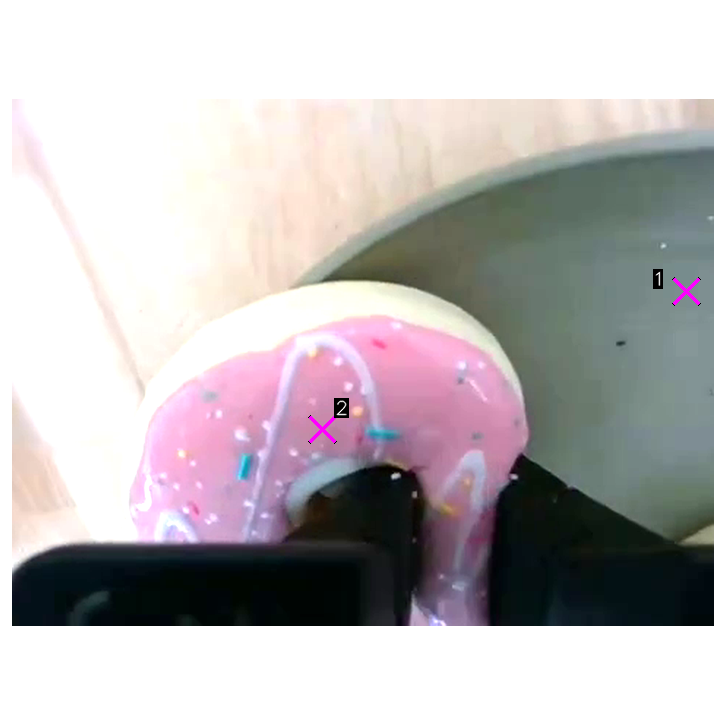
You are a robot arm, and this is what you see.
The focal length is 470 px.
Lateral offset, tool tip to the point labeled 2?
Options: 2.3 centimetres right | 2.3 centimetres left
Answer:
2.3 centimetres left
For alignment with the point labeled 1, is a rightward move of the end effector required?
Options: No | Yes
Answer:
Yes
